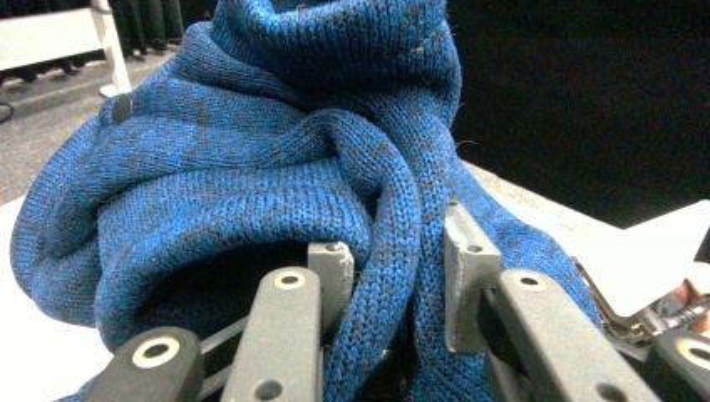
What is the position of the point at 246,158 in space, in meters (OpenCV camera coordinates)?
(-0.028, -0.011, 0.095)

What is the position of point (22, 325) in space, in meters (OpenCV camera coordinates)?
(-0.251, 0.094, 0.273)

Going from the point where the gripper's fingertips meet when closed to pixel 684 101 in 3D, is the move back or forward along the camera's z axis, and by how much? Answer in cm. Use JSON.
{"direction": "forward", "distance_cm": 47.0}

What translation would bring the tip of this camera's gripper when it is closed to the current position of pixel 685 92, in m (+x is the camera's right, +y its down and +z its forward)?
(0.519, -0.181, 0.464)

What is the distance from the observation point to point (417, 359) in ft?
0.275

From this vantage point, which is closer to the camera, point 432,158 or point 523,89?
point 432,158

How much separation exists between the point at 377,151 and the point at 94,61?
2.249m

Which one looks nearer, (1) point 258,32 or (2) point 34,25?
(1) point 258,32

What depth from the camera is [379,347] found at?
0.253 ft

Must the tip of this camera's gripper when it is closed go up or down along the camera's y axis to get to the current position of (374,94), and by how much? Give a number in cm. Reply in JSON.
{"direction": "up", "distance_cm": 3.6}

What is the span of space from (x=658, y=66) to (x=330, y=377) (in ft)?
2.513

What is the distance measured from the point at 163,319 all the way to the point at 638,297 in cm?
27.0

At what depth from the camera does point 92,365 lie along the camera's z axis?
0.262 metres

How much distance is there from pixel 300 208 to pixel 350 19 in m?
0.044

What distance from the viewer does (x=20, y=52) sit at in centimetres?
147.2

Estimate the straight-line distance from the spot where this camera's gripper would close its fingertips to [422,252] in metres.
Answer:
0.027

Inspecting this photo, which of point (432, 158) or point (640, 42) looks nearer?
point (432, 158)

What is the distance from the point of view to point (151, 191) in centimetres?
9.2

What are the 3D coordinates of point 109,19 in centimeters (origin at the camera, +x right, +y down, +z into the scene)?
(-96.2, -71.4, 141.2)

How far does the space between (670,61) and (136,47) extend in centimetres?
213.8

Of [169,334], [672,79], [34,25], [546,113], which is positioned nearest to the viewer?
[169,334]

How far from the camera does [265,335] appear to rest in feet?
0.190

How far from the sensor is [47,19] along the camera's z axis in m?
1.458

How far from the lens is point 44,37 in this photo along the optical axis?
4.860 feet

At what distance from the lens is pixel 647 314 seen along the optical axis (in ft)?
0.787

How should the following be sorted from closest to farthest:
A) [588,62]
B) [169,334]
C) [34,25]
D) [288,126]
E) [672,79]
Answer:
[169,334] → [288,126] → [672,79] → [588,62] → [34,25]

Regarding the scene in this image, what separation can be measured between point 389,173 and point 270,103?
4.2 cm
